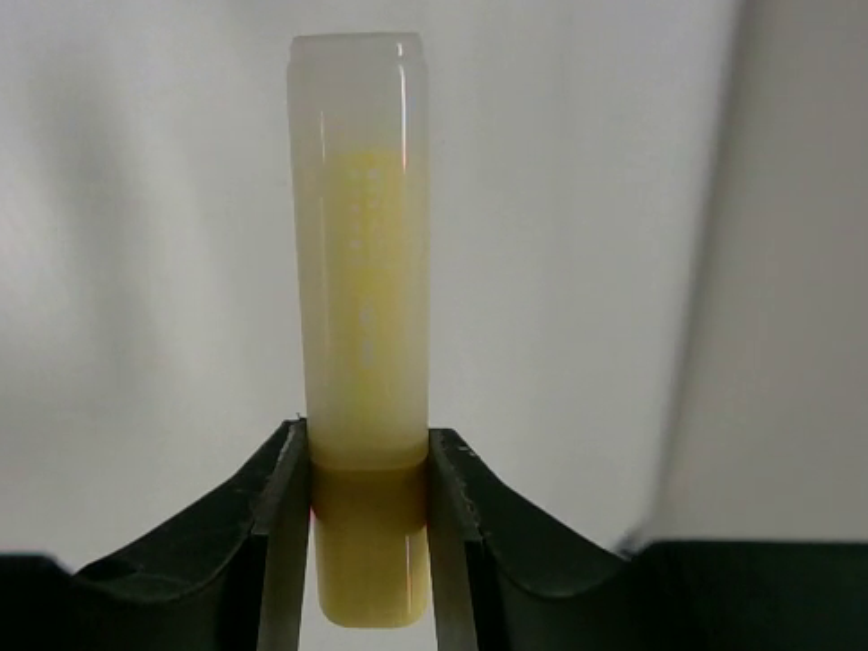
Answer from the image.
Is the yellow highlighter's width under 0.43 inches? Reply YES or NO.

NO

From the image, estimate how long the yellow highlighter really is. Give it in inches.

It comes to about 4.4 inches.

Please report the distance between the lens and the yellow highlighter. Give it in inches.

Its depth is about 4.7 inches.

